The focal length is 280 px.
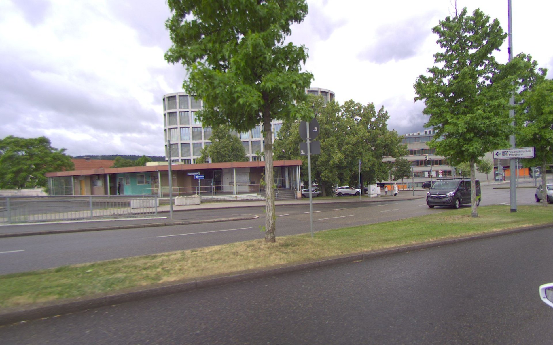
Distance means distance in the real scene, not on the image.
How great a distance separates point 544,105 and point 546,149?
3.24 metres

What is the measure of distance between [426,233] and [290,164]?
81.6 feet

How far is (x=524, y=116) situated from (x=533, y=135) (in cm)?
151

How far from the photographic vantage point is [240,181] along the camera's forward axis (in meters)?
29.7

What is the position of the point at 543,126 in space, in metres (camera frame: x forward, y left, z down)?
(14.37, -13.43, -2.35)

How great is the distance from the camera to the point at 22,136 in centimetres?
4205

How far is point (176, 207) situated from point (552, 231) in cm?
1883

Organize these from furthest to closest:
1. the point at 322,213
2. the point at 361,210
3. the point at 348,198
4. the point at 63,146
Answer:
the point at 63,146 > the point at 348,198 > the point at 361,210 > the point at 322,213

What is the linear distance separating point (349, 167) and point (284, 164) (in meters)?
7.60

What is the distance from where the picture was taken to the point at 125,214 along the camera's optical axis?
12.3 meters

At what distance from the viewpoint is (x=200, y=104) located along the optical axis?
573 cm

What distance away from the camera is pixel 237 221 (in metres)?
12.1

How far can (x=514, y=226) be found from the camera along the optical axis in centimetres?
829

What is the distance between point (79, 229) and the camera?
33.0ft

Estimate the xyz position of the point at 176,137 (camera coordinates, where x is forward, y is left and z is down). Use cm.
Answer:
(6633, 2379, -833)

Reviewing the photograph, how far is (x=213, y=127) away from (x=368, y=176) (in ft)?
114

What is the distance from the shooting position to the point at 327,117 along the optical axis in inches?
1198

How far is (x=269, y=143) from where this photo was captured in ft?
18.9

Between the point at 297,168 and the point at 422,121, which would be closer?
the point at 422,121

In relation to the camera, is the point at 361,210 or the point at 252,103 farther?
the point at 361,210

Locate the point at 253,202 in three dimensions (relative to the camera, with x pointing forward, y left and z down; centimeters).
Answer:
(2273, 201, 216)

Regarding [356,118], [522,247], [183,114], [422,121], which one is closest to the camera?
[522,247]

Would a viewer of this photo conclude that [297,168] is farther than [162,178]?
No
